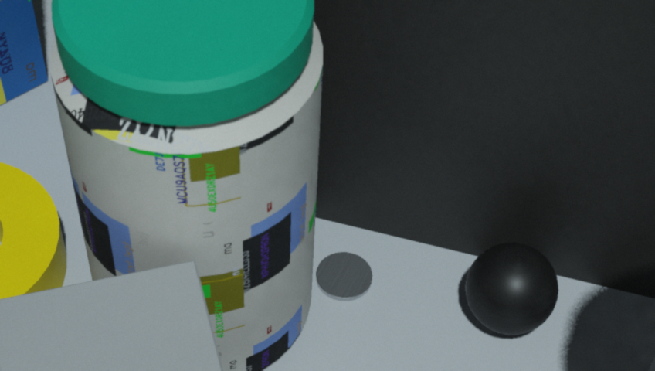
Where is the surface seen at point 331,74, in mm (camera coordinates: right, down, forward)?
(1, -34, 367)

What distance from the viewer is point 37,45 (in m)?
0.445

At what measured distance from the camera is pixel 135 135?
288 millimetres

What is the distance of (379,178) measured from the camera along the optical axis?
1.307 ft

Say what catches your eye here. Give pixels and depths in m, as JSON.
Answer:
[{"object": "ball", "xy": [511, 288], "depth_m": 0.374}]

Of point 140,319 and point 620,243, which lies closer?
point 140,319

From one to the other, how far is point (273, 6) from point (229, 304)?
9.3 cm

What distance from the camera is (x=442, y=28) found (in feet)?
1.117

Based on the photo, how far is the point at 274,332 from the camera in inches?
14.41

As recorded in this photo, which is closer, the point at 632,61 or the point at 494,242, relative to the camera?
the point at 632,61

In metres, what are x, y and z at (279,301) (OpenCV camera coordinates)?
(-0.014, 0.035, 0.355)

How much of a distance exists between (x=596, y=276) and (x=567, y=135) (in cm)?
6.9

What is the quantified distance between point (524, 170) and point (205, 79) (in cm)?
13.7

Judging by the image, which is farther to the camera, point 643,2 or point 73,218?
point 73,218

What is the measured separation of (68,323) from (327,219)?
0.141 meters

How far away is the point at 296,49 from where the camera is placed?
287mm

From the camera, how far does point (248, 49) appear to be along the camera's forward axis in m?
0.283

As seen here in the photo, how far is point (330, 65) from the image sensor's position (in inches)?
14.34
